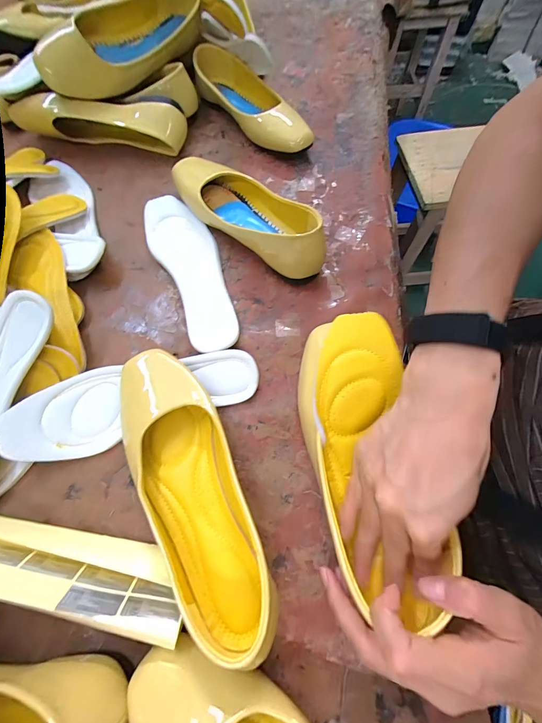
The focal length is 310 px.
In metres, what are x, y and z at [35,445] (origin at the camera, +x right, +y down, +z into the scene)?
(-0.216, 0.075, 0.278)

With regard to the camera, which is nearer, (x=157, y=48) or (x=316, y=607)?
(x=316, y=607)

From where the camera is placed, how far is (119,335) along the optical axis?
0.34 metres

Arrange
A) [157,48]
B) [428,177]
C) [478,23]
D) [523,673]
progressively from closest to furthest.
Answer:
[523,673] → [157,48] → [428,177] → [478,23]

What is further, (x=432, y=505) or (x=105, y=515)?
(x=105, y=515)

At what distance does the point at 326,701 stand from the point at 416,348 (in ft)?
0.86

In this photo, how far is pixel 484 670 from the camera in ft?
0.61

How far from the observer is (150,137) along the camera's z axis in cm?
41.0

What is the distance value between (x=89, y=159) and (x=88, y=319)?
0.29 metres

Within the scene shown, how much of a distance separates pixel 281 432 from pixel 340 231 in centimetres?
26.1

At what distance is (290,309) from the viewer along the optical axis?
1.142 feet

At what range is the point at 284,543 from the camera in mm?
271

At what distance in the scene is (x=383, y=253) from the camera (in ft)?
1.22

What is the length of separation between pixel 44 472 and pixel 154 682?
0.19 m

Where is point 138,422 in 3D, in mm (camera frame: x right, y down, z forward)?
(-119, 53, 275)

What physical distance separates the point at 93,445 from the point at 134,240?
0.26 m

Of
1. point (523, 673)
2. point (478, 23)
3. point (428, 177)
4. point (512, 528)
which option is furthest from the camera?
point (478, 23)

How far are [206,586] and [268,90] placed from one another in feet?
2.09

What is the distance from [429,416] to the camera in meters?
0.21

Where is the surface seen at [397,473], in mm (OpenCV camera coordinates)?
(82, 72, 210)

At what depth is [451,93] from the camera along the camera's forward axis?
1.51 metres

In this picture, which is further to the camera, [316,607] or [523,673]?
[316,607]

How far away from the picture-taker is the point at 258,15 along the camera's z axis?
610 mm
